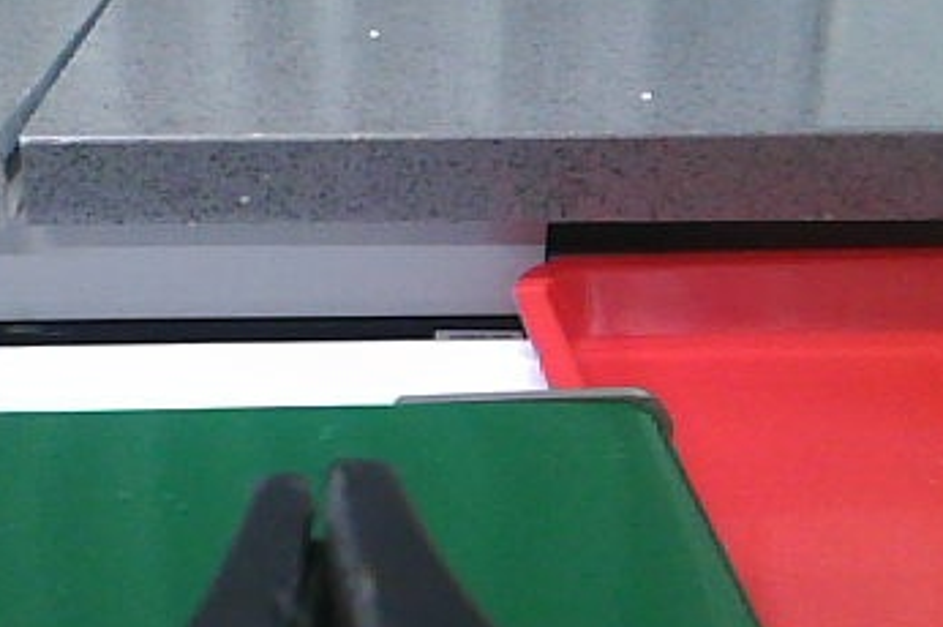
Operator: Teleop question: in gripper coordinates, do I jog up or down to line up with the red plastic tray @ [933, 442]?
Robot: Down
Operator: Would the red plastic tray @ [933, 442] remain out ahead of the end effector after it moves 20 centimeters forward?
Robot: Yes
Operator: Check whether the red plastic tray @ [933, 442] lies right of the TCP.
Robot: Yes
